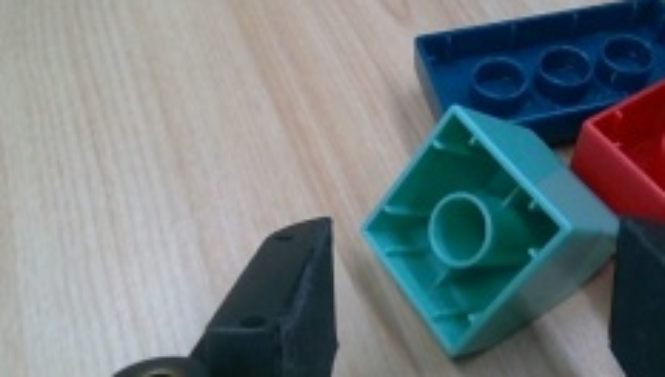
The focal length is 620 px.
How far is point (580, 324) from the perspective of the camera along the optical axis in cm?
11.3

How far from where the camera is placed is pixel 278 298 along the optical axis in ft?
0.242

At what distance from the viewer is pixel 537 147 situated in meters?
0.104

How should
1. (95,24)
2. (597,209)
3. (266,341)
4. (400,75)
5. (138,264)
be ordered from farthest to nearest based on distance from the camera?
(95,24), (400,75), (138,264), (597,209), (266,341)

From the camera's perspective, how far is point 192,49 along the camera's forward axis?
17.1 cm

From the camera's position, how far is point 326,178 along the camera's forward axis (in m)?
0.141

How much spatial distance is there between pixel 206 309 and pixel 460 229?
0.052 metres

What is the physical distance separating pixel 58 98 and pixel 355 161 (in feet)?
0.249

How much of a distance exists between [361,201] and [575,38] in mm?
69

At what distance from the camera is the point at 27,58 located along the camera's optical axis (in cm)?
17.4

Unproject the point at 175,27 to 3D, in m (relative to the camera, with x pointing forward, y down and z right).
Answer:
(0.177, -0.043, -0.041)

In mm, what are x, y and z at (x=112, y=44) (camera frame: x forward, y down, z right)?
(175, -37, -56)

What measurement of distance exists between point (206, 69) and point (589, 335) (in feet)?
0.369

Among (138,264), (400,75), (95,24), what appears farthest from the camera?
(95,24)

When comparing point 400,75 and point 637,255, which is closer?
point 637,255

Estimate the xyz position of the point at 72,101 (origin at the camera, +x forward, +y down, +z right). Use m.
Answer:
(0.163, -0.021, -0.062)

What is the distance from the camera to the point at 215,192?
142 millimetres

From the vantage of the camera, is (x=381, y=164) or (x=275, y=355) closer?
(x=275, y=355)

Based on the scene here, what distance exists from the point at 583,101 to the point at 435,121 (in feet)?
0.114

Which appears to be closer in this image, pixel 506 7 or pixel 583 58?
pixel 583 58

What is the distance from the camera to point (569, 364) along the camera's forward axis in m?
0.109

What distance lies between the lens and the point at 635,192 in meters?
0.099

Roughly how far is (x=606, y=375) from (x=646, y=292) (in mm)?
36
